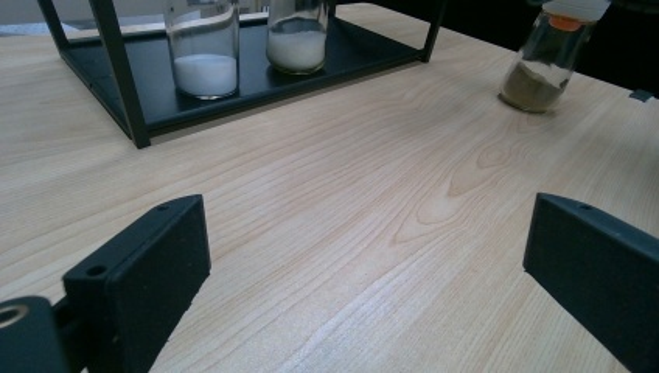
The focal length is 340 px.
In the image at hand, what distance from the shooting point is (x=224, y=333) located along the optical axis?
0.160 meters

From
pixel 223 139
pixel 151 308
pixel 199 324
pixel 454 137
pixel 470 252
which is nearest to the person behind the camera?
pixel 151 308

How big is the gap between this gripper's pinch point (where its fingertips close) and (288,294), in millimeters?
92

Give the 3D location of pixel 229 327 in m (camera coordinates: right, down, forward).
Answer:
(-0.048, 0.068, 0.163)

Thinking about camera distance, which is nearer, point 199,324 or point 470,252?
point 199,324

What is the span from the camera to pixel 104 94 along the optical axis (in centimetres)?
30.2

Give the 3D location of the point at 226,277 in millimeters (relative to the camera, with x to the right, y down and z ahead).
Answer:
(-56, 50, 185)

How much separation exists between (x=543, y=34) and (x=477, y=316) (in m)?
0.352

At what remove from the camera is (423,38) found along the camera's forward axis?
2.084 ft

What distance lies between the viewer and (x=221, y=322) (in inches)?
6.45

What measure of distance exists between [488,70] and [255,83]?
1.368ft

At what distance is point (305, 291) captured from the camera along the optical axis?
0.185m

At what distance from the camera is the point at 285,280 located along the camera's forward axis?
18.8 centimetres

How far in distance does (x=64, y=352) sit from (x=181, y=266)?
3.1cm

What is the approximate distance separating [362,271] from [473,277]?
0.071 meters

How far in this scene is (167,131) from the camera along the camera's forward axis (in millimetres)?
288

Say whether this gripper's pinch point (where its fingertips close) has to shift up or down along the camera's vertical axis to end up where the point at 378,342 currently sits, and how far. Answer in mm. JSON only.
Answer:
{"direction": "down", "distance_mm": 71}

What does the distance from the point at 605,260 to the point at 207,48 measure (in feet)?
1.019

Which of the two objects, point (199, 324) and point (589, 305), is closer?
point (589, 305)

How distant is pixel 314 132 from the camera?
0.323m

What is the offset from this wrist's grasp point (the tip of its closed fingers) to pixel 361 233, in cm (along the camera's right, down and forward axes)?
(1.2, 2.5, 11.4)

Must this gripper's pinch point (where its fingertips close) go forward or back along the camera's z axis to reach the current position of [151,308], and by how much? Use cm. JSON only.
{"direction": "back", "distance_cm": 4.7}

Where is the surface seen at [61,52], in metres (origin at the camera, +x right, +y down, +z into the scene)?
(-0.293, -0.148, 0.368)

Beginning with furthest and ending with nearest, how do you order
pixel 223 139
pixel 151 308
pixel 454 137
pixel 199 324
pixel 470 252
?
1. pixel 454 137
2. pixel 223 139
3. pixel 470 252
4. pixel 199 324
5. pixel 151 308

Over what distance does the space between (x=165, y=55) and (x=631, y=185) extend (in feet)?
1.686

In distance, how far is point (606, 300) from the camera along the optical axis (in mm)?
73

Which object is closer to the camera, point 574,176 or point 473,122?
point 574,176
